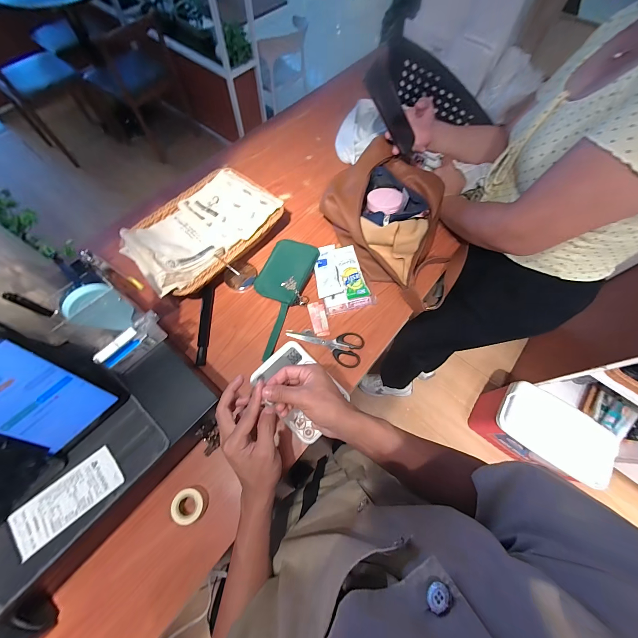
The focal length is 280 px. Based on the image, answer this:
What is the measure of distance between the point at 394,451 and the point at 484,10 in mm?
856

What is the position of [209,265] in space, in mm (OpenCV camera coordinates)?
(-205, -102, 523)

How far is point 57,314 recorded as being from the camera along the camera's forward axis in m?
0.352

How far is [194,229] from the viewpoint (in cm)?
55.6

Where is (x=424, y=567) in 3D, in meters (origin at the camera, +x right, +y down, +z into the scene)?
(0.078, 0.182, 0.204)

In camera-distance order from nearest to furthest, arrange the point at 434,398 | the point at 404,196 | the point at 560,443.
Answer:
1. the point at 404,196
2. the point at 560,443
3. the point at 434,398

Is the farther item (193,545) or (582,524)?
(193,545)

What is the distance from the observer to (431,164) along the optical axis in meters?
0.671

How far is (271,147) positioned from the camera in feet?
2.464

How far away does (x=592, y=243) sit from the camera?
483mm

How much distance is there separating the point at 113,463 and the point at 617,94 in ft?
2.759

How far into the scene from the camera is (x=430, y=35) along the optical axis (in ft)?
2.066

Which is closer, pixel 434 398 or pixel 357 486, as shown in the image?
pixel 357 486

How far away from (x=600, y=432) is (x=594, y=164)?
47.13 inches

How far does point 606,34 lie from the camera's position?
1.551ft

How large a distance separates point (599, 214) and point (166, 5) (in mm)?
2549

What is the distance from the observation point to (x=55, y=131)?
183.1 cm

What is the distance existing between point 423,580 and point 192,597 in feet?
1.228

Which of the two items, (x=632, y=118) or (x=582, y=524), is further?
(x=632, y=118)

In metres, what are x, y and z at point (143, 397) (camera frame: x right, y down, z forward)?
(-0.255, 0.114, 0.403)

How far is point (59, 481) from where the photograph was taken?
1.170ft

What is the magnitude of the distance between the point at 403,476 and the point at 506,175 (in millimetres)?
597

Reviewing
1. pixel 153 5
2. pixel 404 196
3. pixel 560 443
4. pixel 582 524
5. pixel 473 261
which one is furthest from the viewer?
pixel 153 5
